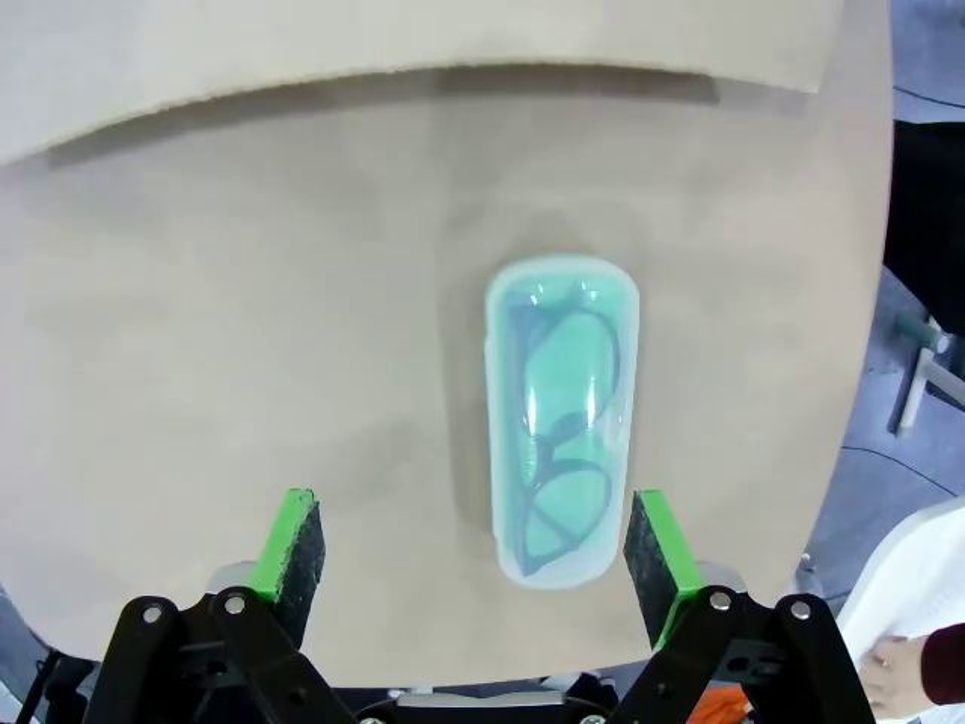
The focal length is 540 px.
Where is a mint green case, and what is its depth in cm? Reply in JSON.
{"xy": [561, 312], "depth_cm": 20.8}
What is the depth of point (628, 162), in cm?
20.4
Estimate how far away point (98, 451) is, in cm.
23.8
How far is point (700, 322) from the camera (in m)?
0.235
